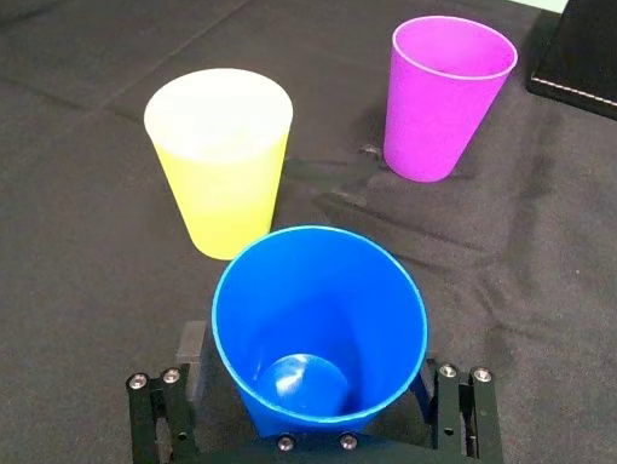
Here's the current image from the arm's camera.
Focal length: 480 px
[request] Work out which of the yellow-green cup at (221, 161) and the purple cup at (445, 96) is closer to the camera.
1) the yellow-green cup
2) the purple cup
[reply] 1
